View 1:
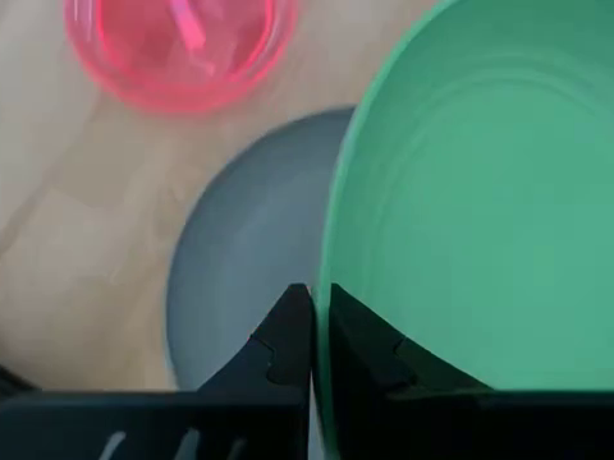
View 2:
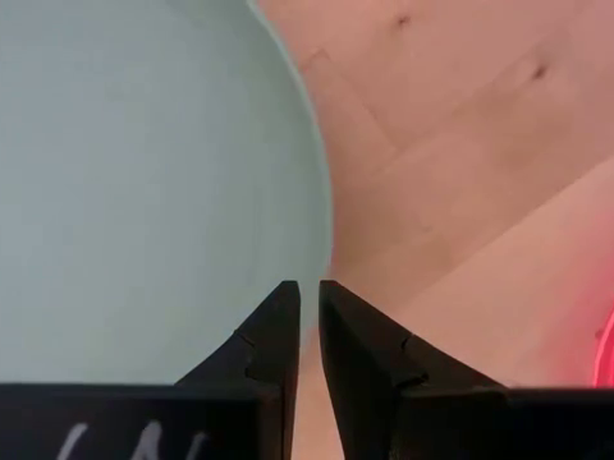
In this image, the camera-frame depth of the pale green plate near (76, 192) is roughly 15.0 cm.
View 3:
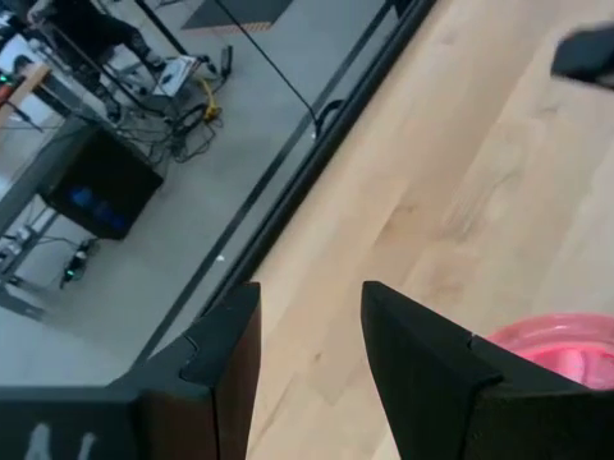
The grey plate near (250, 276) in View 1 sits 26.4 cm from the camera.
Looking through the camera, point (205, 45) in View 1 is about 28.2 cm away.
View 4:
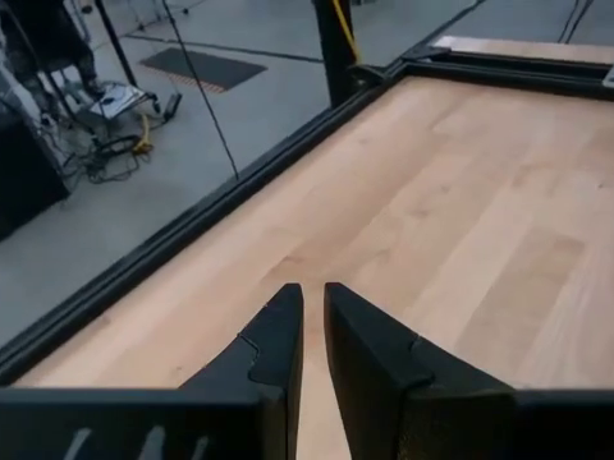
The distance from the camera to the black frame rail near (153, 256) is 45.9 cm.
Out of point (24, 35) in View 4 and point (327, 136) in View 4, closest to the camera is point (327, 136) in View 4.
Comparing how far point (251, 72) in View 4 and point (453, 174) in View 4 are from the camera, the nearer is point (453, 174) in View 4.
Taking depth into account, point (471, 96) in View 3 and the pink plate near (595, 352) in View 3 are 27.4 cm apart.
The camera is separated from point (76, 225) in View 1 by 26.5 cm.
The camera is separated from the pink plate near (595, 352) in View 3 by 27.4 cm.
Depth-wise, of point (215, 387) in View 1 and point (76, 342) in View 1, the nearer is point (215, 387) in View 1.
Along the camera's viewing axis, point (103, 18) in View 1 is 27.5 cm out.
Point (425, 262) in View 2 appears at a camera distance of 16.1 cm.
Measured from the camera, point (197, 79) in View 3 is 296.1 cm away.
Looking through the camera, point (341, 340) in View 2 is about 8.5 cm away.
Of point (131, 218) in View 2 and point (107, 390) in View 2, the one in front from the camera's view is point (107, 390) in View 2.
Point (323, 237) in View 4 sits 46.4 cm from the camera.
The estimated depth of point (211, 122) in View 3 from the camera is 257.6 cm.
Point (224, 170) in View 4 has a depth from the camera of 224.2 cm.
